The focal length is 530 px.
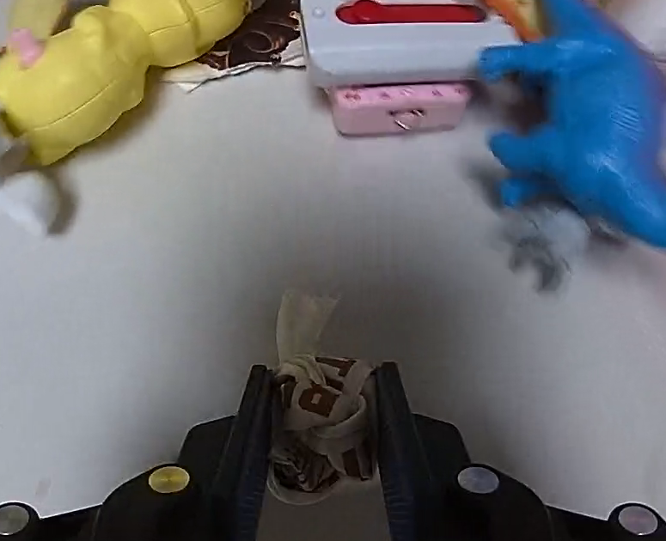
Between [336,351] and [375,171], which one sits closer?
[336,351]

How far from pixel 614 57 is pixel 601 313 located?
0.080m

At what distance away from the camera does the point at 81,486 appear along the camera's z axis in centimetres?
12.8

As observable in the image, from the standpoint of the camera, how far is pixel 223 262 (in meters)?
0.158

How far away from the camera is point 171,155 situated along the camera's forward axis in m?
0.174

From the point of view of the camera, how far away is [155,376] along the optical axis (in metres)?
0.142

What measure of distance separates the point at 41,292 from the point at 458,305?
0.131 metres

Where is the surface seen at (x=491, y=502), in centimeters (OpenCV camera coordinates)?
(2.4, 3.5, 7.2)

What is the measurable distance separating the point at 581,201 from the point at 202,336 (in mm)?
111

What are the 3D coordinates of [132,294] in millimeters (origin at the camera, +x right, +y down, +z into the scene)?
(-61, 8, 152)

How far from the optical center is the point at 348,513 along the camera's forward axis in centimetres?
12.9

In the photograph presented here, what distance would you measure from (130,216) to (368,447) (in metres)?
0.107

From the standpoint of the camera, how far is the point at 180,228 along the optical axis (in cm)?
16.2

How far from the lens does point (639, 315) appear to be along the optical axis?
0.155 m

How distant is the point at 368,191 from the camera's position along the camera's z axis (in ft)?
0.558

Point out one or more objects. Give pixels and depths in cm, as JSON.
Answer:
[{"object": "crumpled wrapper", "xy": [317, 411], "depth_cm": 11.4}]

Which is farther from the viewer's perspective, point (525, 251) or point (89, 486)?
point (525, 251)

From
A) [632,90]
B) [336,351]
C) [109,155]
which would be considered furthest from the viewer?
[109,155]
